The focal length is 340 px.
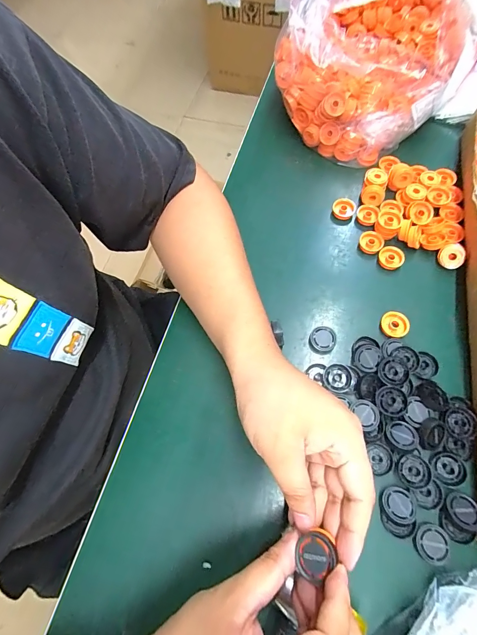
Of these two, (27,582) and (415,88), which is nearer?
(415,88)

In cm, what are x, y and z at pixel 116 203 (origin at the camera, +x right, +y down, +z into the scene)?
(-10.1, -9.6, 27.3)

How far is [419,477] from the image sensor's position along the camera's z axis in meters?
0.282

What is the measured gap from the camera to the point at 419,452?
286mm

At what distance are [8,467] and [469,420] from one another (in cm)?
37.2

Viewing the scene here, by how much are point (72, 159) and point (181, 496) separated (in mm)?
278

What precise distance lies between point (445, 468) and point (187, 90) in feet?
6.990

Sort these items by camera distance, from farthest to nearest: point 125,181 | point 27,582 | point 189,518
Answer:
point 27,582
point 189,518
point 125,181

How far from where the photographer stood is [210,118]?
1604mm

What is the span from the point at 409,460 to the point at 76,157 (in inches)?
13.48

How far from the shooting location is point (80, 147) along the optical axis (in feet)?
0.709

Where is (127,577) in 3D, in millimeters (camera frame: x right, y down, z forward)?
(-85, 197, 284)

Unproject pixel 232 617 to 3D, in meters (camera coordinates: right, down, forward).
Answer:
(-0.002, 0.162, 0.203)

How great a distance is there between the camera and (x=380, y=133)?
375 millimetres

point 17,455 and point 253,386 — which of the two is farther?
point 17,455

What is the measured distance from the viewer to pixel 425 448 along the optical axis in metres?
0.290

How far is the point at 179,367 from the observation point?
0.343 meters

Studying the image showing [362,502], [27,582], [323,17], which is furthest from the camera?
[27,582]

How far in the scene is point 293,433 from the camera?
228 mm

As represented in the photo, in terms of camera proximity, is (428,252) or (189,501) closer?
(189,501)

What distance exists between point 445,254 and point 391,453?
0.206m

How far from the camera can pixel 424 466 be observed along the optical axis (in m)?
0.283
